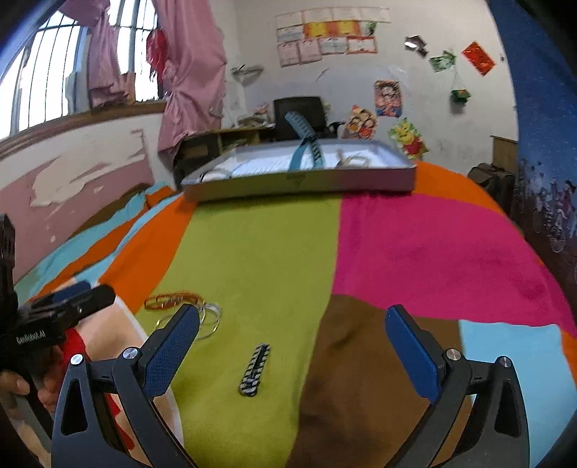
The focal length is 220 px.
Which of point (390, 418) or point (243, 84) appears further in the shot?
point (243, 84)

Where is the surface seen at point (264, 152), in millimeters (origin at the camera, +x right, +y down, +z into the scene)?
(-60, -212, 484)

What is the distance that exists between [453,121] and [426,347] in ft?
7.600

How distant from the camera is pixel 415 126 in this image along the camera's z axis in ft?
5.193

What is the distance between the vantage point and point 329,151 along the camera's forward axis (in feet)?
1.503

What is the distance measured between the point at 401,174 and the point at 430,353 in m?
0.239

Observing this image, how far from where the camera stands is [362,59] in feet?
4.645

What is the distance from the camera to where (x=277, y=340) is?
0.187 metres

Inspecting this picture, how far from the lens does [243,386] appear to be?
0.153 meters

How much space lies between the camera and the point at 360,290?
19.6 cm

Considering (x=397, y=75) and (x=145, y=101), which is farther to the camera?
(x=397, y=75)

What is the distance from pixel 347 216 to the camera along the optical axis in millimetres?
251

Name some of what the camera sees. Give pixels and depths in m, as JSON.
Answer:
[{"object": "small black-and-white bar clip", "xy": [255, 369], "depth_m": 0.167}, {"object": "blue watch strap", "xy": [302, 127], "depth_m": 0.259}, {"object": "striped blanket", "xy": [259, 259], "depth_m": 0.248}, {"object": "shallow grey metal tray", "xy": [299, 181], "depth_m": 0.270}]

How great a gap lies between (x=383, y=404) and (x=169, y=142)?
4.475 ft

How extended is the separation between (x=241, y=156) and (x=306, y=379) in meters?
0.483

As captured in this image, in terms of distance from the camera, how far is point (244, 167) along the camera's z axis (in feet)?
1.371

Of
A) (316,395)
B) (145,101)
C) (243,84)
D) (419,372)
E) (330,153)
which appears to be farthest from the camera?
(243,84)

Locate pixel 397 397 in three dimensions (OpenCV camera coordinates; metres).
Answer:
(0.080, 0.115, 0.120)
